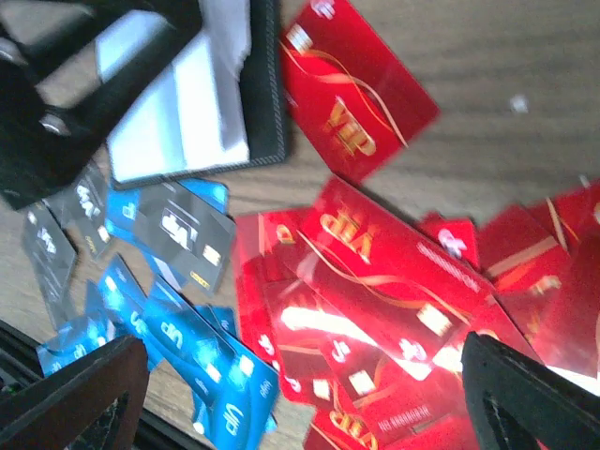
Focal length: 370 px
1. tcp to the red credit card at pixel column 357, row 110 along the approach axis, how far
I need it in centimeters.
10 cm.
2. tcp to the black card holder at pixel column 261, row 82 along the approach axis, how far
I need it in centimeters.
12 cm.
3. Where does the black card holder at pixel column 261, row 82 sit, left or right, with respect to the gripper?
Should be left.
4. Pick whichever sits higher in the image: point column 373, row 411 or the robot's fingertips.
The robot's fingertips are higher in the image.
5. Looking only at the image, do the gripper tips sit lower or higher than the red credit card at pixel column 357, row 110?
In the image, the gripper tips appear lower than the red credit card at pixel column 357, row 110.
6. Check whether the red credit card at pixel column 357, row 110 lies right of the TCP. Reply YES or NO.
YES
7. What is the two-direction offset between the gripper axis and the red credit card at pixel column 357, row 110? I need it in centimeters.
Move the gripper 2 cm to the right and 5 cm up.
